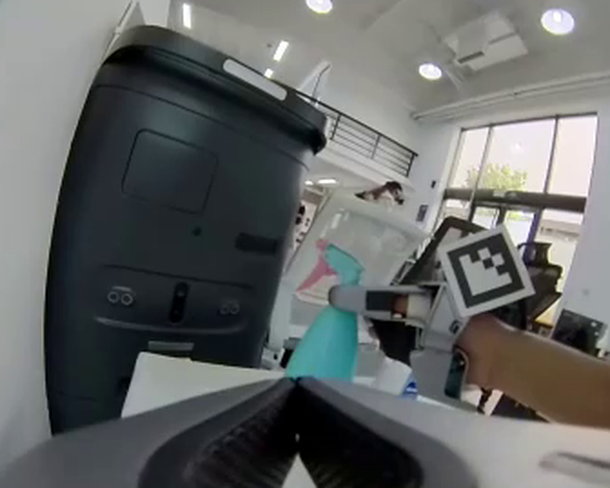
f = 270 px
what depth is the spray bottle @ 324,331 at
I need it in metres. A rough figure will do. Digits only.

0.3

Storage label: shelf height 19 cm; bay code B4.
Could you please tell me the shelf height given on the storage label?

The shelf height on the label is 19 cm.

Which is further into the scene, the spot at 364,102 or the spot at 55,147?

spot at 364,102

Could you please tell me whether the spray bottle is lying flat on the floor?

No, it isn't.

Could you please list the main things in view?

A spray bottle, a large black bin-like unit, a square black-and-white marker, a person's arm, gripper parts, a railing, ceiling lights and tall windows are in view.

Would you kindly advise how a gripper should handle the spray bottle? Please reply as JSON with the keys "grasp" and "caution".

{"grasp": "Hold it gently but firmly around the body or neck, keeping it upright", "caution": "Avoid squeezing the trigger"}

